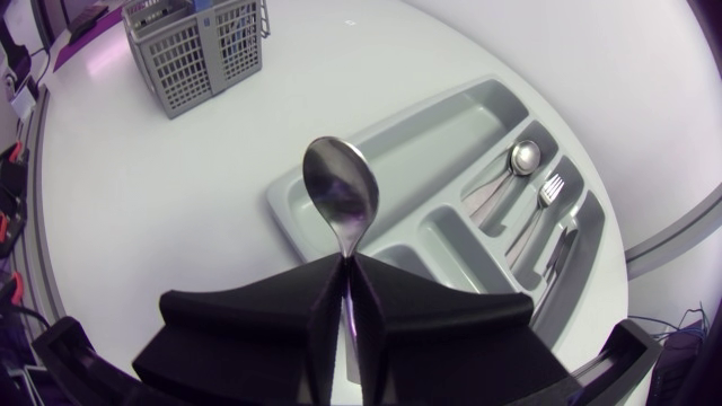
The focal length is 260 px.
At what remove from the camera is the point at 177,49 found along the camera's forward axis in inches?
7.37

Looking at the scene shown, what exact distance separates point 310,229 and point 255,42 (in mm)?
236

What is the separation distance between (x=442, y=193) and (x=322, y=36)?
1.098ft

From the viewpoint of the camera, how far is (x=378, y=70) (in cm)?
34.6

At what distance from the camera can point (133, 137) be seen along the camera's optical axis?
0.226m

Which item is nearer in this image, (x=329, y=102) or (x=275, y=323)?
(x=275, y=323)

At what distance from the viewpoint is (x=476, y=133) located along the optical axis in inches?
12.51

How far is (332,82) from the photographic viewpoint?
31.5 centimetres

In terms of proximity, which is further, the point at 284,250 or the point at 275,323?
the point at 284,250

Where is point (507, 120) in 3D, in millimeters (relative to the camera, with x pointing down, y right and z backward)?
(-105, 234, -323)

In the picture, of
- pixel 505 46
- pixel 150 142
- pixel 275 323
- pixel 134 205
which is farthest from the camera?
pixel 505 46

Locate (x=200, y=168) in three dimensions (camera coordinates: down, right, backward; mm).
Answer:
(-21, -150, -225)

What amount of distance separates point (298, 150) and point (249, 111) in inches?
3.26

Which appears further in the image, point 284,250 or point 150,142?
point 150,142

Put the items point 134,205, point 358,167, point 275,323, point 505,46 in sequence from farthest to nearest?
point 505,46 → point 134,205 → point 358,167 → point 275,323

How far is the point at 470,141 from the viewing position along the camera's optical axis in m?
0.307

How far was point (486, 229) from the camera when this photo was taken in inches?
9.39

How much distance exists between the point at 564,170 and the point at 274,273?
15.28 inches

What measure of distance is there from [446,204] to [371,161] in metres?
0.089

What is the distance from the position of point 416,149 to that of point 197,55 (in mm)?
267

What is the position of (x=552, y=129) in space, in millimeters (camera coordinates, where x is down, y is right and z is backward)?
(-123, 407, -390)

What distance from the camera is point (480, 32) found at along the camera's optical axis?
48.5 centimetres

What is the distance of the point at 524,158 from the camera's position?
0.290m
